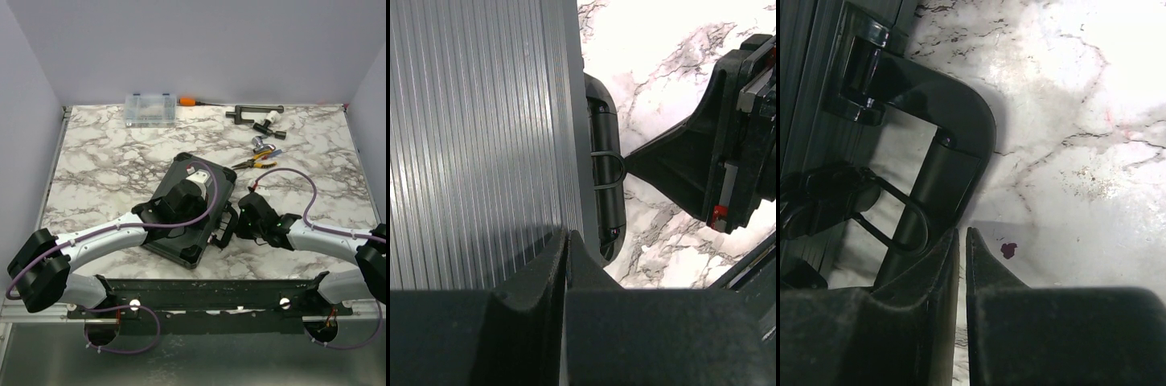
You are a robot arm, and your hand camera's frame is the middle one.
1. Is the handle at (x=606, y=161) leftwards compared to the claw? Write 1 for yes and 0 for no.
0
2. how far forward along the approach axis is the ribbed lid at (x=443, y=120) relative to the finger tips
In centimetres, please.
2.6 cm.
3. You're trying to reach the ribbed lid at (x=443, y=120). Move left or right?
Left.
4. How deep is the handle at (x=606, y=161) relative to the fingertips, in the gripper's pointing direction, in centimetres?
9.4 cm.
